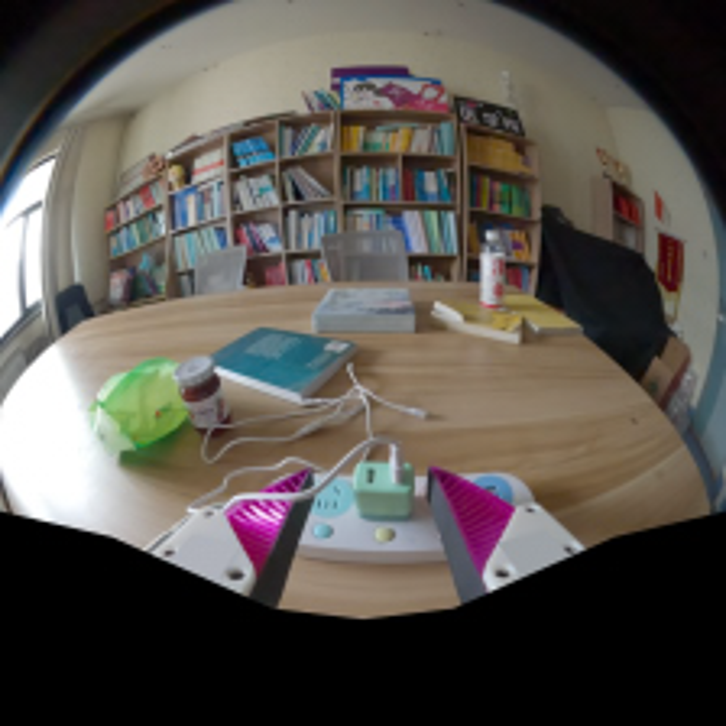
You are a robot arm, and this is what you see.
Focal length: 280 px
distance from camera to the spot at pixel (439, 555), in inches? 6.8in
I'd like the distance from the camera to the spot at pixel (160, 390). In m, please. 0.305m
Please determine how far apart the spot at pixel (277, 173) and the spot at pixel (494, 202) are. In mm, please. 1535mm
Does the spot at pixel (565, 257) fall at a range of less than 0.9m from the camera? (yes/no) no
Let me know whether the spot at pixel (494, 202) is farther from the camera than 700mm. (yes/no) yes
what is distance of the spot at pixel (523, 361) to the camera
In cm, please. 46.5cm
